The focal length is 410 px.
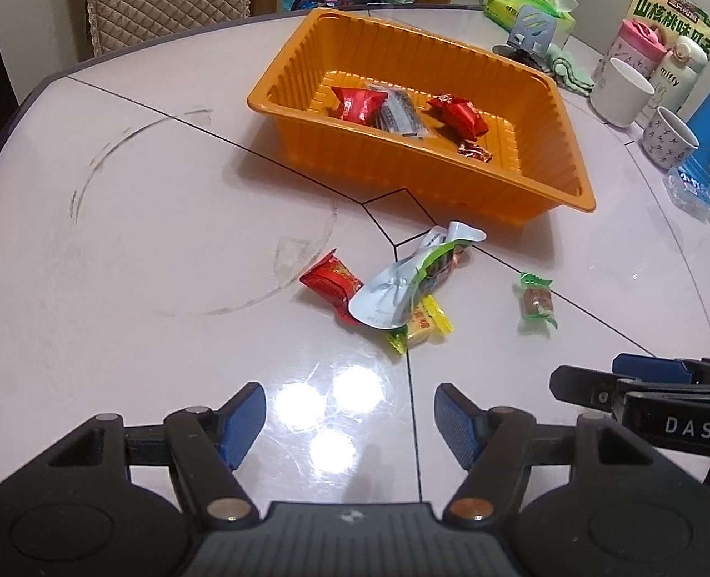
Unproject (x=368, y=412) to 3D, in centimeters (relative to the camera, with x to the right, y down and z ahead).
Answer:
(0.8, 7.5, 24.3)

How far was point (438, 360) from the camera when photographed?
269mm

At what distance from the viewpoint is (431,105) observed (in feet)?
1.270

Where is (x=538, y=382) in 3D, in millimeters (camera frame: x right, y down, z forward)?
(132, 68, 273)

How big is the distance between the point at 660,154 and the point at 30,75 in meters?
1.583

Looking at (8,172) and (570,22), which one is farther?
(570,22)

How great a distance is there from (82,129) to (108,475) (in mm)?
383

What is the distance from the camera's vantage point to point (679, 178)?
0.434 m

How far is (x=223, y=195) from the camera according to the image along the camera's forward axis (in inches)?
11.90

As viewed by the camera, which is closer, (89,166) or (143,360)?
(143,360)

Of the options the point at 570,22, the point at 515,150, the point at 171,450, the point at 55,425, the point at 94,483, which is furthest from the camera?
the point at 570,22

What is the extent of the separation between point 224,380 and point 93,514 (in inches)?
7.48

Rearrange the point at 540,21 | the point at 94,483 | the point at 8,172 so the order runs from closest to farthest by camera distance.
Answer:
1. the point at 94,483
2. the point at 8,172
3. the point at 540,21

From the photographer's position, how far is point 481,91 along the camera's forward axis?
406 millimetres

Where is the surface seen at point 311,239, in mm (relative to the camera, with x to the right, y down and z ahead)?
(-31, -36, 297)

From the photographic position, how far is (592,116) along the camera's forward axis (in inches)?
19.79

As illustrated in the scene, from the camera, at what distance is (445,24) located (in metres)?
0.558

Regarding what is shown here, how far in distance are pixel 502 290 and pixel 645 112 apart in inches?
20.16

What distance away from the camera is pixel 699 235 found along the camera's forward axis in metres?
0.427

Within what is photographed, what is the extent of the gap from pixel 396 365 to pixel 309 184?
158 mm

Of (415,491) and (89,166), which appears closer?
(415,491)

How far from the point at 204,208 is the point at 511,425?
269mm

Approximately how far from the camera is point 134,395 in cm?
21.8
